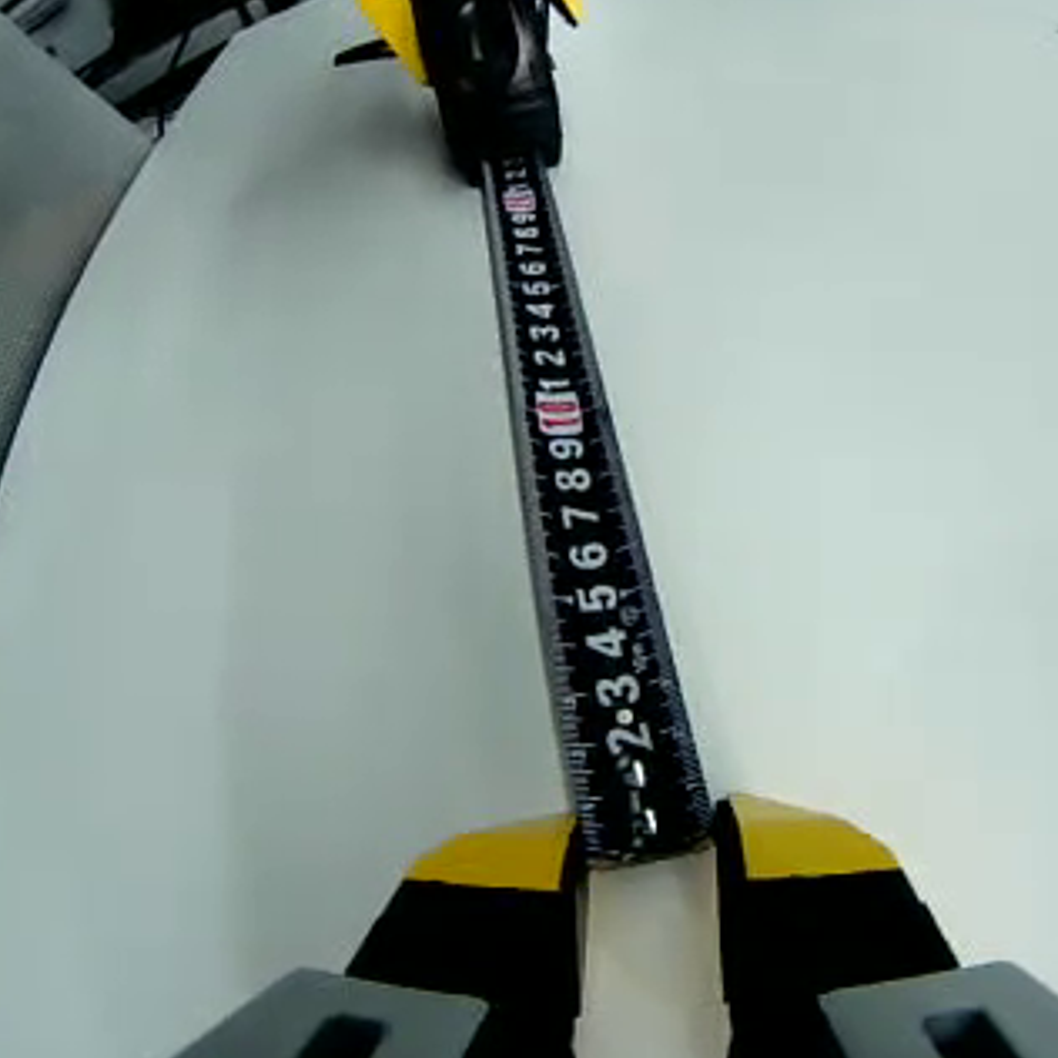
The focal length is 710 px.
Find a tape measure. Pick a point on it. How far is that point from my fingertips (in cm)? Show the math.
Where the fingertips would meet: at (649, 799), depth ≈ 12.5 cm
Tape measure: at (644, 808), depth ≈ 11.3 cm
Forward = object depth - fingertip depth = 11.3 - 12.5 = -1.2 cm
Right of the fingertips ≈ -0.1 cm
Down from the fingertips ≈ -0.4 cm
Distance = √(forward² + right² + down²) = √((-1.2)² + (-0.1)² + (-0.4)²) = 1.3 cm
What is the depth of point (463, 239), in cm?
23.6
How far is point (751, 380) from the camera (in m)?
0.18
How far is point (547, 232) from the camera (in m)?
0.21
